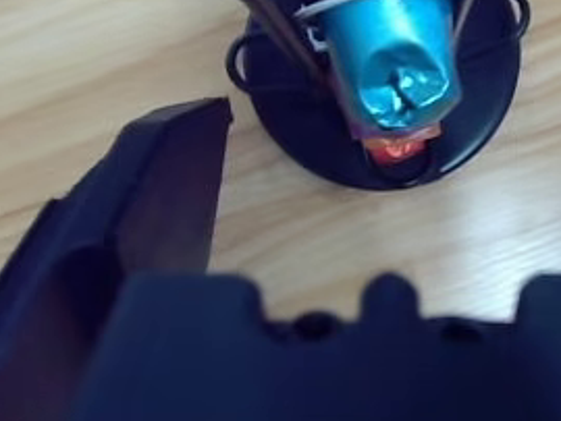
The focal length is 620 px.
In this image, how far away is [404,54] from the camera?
110 mm

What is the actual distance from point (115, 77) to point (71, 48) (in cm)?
2.2

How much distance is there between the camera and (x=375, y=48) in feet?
0.364

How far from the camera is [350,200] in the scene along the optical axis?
246 millimetres

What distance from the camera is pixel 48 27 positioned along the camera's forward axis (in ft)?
0.881

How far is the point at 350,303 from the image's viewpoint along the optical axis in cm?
24.7

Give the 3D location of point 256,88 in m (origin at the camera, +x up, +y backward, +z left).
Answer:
(0.048, -0.244, 0.010)

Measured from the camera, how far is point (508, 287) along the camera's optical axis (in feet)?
0.770

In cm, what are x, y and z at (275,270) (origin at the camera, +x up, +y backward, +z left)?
(-2.3, -25.2, 0.2)

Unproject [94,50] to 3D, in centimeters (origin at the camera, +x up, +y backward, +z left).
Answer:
(6.6, -26.5, 7.6)

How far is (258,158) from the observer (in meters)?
0.252

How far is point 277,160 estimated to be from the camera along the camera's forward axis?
25.1 centimetres

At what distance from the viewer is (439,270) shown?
0.239 m
